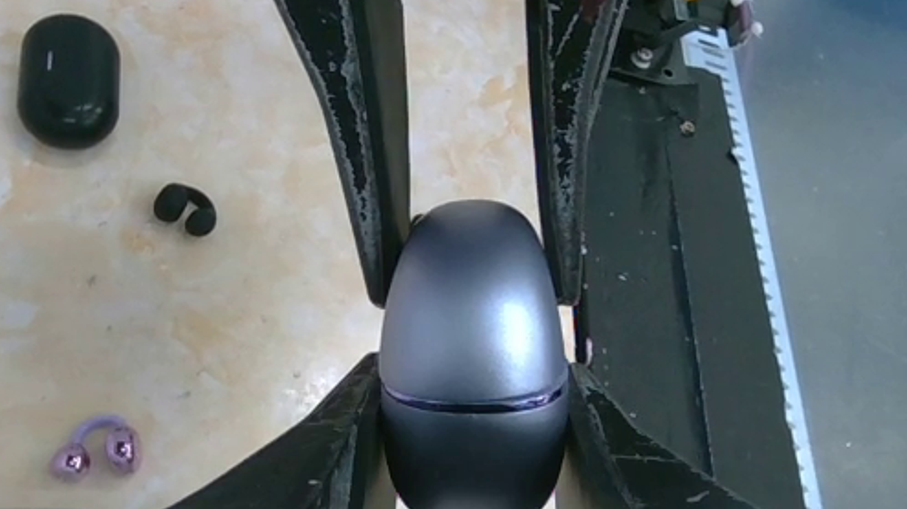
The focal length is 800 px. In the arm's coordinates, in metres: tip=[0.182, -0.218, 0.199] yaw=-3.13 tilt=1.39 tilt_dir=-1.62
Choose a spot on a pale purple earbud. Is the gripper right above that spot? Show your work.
Pale purple earbud: pixel (121, 449)
Where the gripper would land: (472, 382)
Error right in the image ≈ -0.079 m
Error up in the image ≈ 0.032 m (as if seen from straight overhead; perspective puts the point's pixel below the landing spot)
Image right, in the arm's axes = (cos(yaw), sin(yaw)) = (cos(-3.13), sin(-3.13)) = (-1.000, -0.012)
Image up, in the arm's axes = (-sin(yaw), cos(yaw)) = (0.012, -1.000)
Move = error right × image right + error up × image up = -0.079 × (-1.000, -0.012) + 0.032 × (0.012, -1.000) = (0.079, -0.031) m
New position = tip + move = (0.182, -0.218) + (0.079, -0.031) = (0.261, -0.249) m
Length of the move = √(0.079² + (-0.031)²) = 0.085 m
Lined up (within 0.02 m)? 0.085 ≥ 0.02, so no
